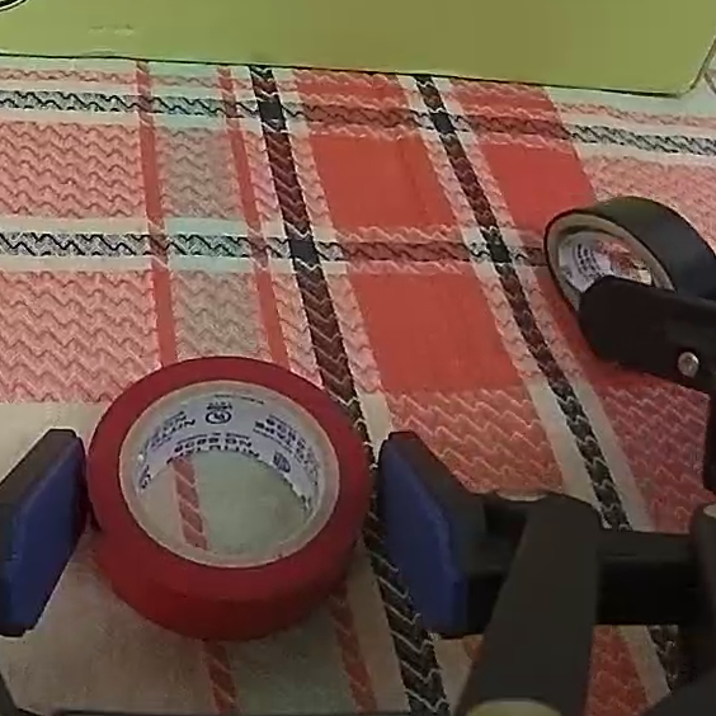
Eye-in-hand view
> Does moving the red tape roll at pixel 215,582 to the image centre require decreasing its x-coordinate?
No
> Is the right half of the image free of the red tape roll at pixel 215,582?
Yes
